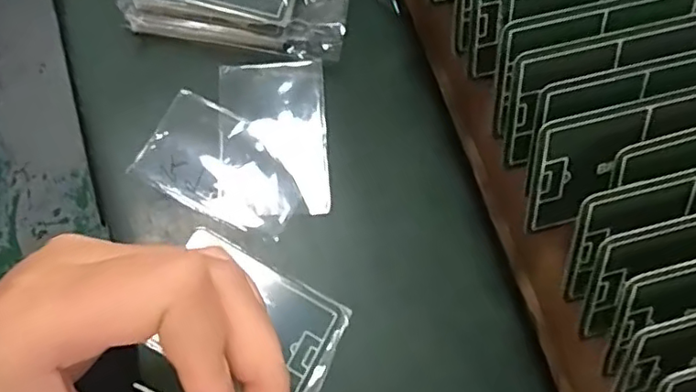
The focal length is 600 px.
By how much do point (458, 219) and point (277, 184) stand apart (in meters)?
0.095

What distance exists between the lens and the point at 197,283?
0.144 m

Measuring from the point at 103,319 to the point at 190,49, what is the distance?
223 mm

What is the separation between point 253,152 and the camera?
32.0 centimetres

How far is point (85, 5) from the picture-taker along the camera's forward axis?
337mm

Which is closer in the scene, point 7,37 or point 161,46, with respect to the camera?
point 161,46

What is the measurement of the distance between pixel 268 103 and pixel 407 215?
97mm

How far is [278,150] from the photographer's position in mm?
322

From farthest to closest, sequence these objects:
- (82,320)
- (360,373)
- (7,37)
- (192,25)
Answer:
1. (7,37)
2. (192,25)
3. (360,373)
4. (82,320)

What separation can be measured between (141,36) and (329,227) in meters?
0.153

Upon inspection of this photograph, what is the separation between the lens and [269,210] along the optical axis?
313 mm

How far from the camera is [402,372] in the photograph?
0.292 metres

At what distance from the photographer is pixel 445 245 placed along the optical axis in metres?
0.310

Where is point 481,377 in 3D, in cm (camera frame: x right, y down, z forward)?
(5.9, 8.2, 28.6)

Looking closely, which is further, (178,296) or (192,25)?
(192,25)

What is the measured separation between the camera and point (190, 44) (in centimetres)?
32.8

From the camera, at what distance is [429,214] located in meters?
0.315

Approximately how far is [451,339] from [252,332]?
0.152m

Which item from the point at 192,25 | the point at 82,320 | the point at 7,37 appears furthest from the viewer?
the point at 7,37

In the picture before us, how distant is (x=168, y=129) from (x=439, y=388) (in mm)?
187

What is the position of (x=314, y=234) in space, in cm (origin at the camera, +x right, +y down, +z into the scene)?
(-1.8, 2.0, 31.2)

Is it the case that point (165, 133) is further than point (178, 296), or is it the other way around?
point (165, 133)

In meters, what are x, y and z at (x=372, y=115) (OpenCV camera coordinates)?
(0.013, -0.044, 0.330)
